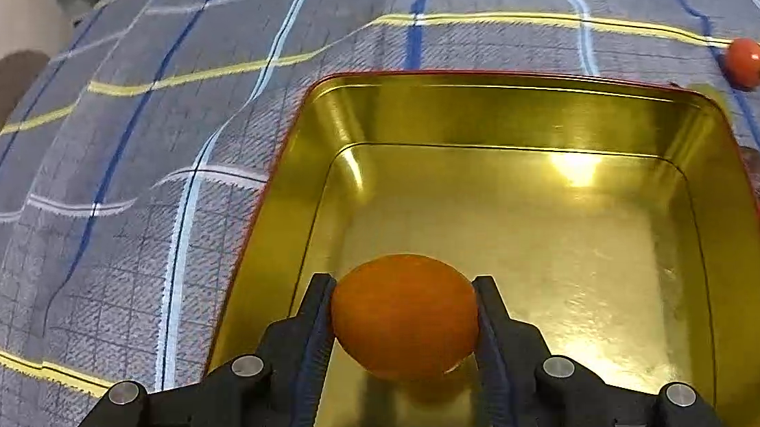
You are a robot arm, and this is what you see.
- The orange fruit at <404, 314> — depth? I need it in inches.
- About 3.7 inches.
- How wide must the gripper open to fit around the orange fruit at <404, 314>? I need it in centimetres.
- About 3.6 centimetres.
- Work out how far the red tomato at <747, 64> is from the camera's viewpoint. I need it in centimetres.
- About 18.6 centimetres.
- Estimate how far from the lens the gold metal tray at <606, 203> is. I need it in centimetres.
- About 17.1 centimetres.
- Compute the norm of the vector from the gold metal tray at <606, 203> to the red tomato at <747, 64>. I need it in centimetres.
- About 14.7 centimetres.
